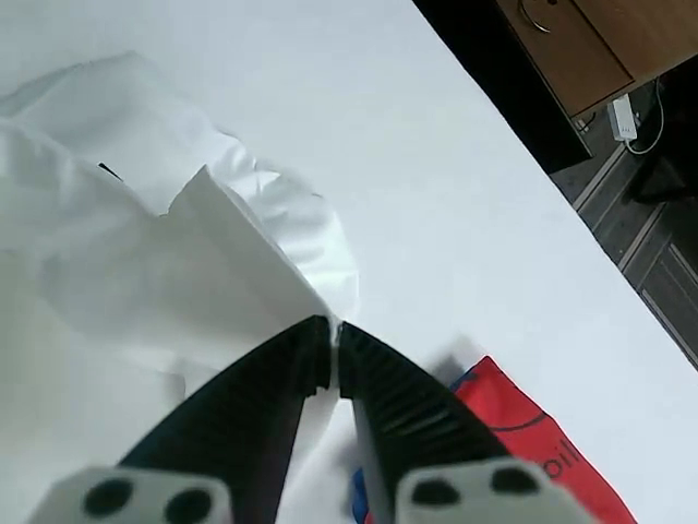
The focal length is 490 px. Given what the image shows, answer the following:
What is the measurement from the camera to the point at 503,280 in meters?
0.41

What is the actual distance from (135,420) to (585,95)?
136.1 centimetres

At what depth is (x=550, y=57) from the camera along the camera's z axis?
1316 mm

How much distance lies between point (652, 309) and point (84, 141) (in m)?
1.78

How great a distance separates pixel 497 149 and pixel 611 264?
0.16 metres

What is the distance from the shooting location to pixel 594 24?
1.22 metres

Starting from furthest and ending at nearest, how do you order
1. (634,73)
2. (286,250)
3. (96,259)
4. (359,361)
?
(634,73) → (286,250) → (96,259) → (359,361)

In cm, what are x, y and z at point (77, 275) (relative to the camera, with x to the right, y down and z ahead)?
(-15.7, 0.7, 27.6)

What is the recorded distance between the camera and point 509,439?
1.079 feet

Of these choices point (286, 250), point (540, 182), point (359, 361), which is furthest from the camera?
point (540, 182)

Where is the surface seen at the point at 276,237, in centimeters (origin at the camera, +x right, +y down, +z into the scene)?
(-5.9, -1.8, 34.5)

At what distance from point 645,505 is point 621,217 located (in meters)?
1.48

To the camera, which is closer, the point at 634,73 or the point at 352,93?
the point at 352,93

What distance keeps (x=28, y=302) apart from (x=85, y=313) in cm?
3.2

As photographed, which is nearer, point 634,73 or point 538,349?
point 538,349

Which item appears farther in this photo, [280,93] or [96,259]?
[280,93]

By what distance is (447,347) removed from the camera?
0.38 m

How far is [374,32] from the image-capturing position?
1.371 ft

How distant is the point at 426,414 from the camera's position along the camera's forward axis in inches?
3.84

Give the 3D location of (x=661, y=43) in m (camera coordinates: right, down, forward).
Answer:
(0.695, -0.506, 1.133)

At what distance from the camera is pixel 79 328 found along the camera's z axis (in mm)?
283

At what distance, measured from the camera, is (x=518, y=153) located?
45.3 cm

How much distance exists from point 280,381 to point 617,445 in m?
0.41
